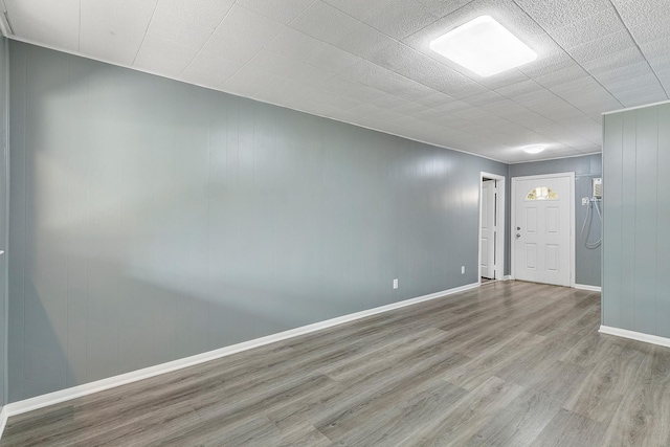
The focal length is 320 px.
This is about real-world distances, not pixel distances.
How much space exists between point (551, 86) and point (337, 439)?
3.23 meters

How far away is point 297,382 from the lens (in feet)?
8.25

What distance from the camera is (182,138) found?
2781mm

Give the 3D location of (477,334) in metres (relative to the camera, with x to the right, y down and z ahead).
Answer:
(1.58, 1.23, 3.55)

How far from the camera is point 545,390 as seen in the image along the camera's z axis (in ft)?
7.84

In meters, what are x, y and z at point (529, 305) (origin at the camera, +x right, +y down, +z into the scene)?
(2.88, 1.21, 4.77)

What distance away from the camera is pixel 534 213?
6.43 m

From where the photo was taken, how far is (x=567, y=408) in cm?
217

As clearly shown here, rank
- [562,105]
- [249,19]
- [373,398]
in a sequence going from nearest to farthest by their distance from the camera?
[249,19] < [373,398] < [562,105]

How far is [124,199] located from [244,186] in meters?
1.00

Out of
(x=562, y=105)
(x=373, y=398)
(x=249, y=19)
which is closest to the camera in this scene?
(x=249, y=19)

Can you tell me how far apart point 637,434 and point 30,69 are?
448 cm

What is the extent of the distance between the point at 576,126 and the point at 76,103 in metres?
5.19

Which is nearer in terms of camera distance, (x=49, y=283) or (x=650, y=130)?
(x=49, y=283)

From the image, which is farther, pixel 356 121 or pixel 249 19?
pixel 356 121

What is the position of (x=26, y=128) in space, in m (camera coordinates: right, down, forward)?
(-2.08, -0.64, 2.17)

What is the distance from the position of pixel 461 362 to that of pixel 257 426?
182 centimetres

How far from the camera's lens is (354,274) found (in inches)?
160

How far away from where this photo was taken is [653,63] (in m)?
2.41

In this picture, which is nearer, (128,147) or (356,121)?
(128,147)

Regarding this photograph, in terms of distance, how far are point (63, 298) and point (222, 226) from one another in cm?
124

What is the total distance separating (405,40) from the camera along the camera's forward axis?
2131 millimetres

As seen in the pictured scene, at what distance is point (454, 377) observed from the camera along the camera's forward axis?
260 cm
